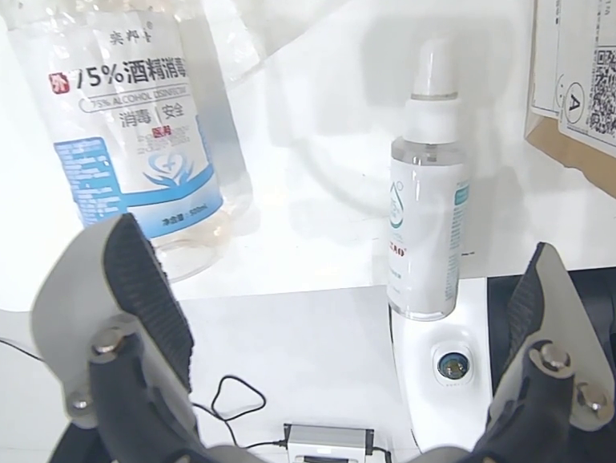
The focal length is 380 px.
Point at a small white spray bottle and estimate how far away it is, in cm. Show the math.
Location: (429, 189)
Endpoints: (425, 320), (433, 39)
Size in the image = √((433 − 425)² + (320 − 39)²) = 281 px
Real size ≈ 13.8 cm
Depth = focal length × real size ÷ size in the image = 380 × 13.8 ÷ 281 = 18.7 cm
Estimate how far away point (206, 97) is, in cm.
20.2
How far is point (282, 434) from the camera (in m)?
1.217
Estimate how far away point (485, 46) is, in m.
0.182
